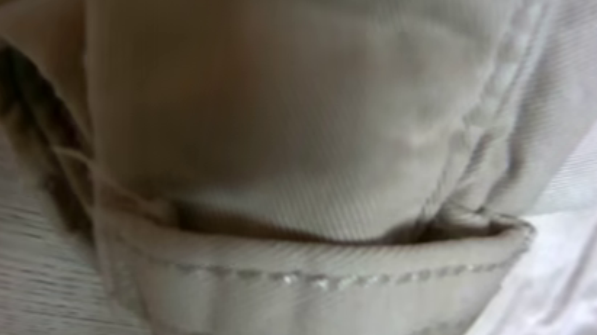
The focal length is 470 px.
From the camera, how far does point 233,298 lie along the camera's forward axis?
0.061 metres

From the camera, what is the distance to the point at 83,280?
196mm

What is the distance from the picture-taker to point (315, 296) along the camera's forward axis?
0.204ft

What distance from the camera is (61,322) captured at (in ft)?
0.660

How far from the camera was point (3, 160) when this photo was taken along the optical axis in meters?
0.168

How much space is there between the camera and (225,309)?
6.1 centimetres

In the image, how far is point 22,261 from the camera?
0.609 ft
